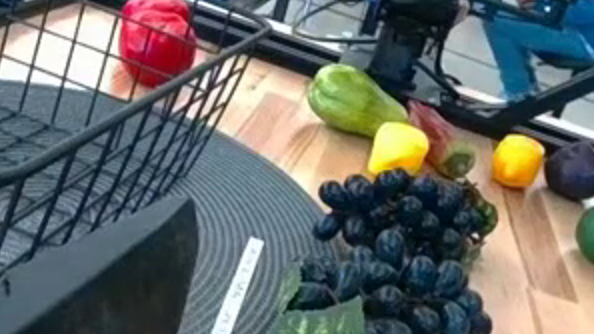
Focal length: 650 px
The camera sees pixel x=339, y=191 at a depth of 43 cm.
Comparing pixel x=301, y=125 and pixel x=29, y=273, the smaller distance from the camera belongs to pixel x=29, y=273.
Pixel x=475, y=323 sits 38 cm from the camera.
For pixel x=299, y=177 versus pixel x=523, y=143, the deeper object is pixel x=523, y=143.
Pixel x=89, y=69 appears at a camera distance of 59 cm.
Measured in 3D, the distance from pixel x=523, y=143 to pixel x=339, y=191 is 27 cm.
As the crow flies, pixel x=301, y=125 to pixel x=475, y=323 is 29 cm.
